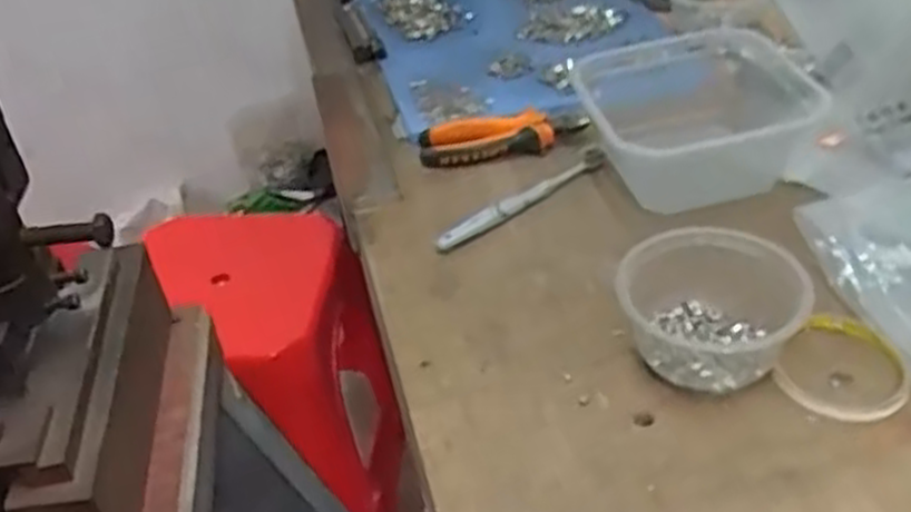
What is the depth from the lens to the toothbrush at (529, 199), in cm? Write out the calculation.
Opposite edges: (435, 248), (602, 152)
Real size across the line of sight ≈ 15.8 cm
Size in the image = √((602 - 435)² + (248 - 152)²) = 193 px
Focal length ≈ 890 px
Depth = focal length · real size / size in the image = 890 · 15.8 / 193 = 72.9 cm
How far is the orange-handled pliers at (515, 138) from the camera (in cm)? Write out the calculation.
Opposite edges: (420, 148), (590, 122)
Real size across the line of sight ≈ 15.4 cm
Size in the image = √((590 - 420)² + (148 - 122)²) = 172 px
Depth = focal length · real size / size in the image = 890 · 15.4 / 172 = 79.7 cm
